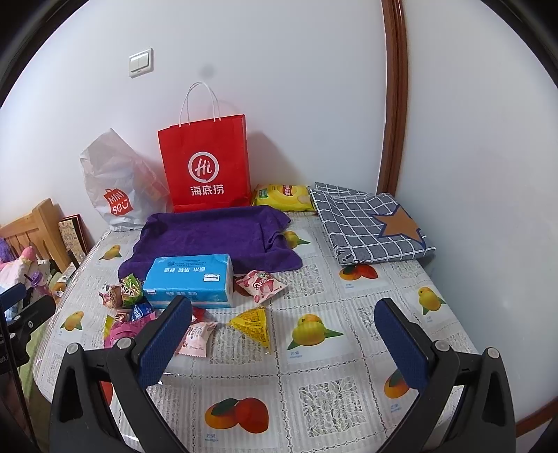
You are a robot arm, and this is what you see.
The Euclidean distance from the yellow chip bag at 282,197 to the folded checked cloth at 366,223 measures 9.5 inches.
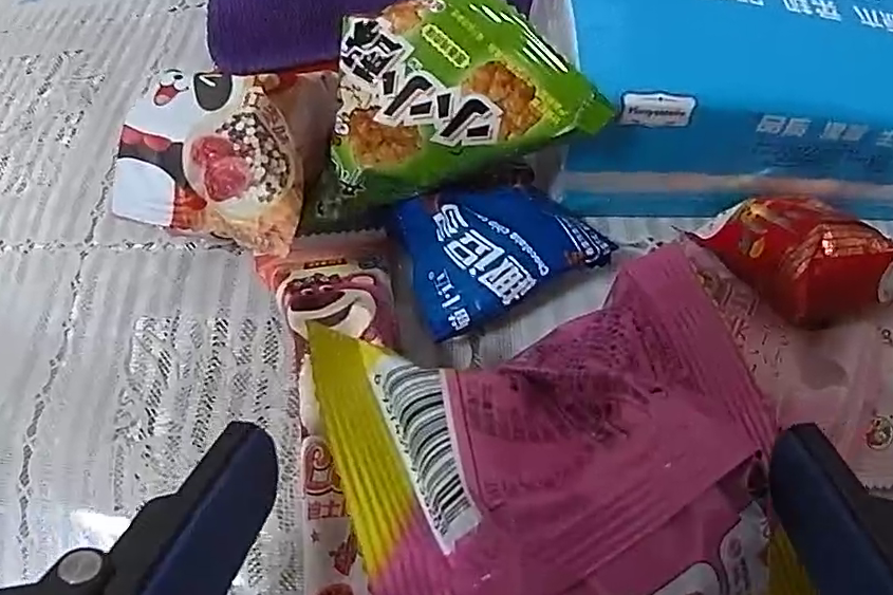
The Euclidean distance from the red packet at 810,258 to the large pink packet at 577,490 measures 4.0 inches.
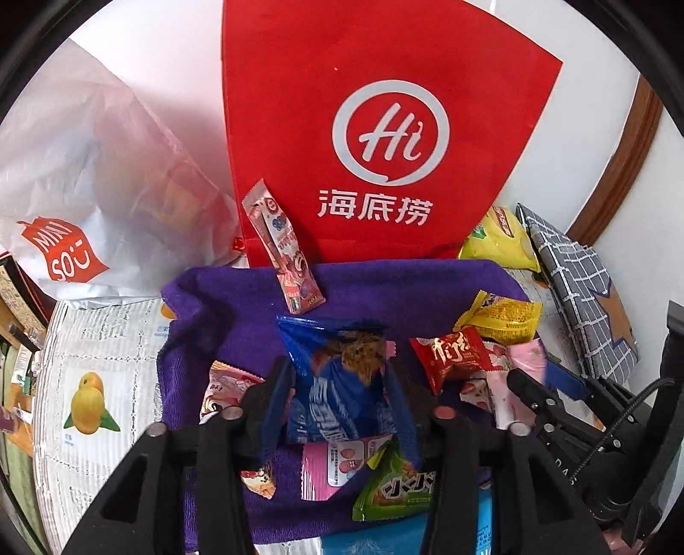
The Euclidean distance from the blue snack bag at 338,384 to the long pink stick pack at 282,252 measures 4.2 inches.
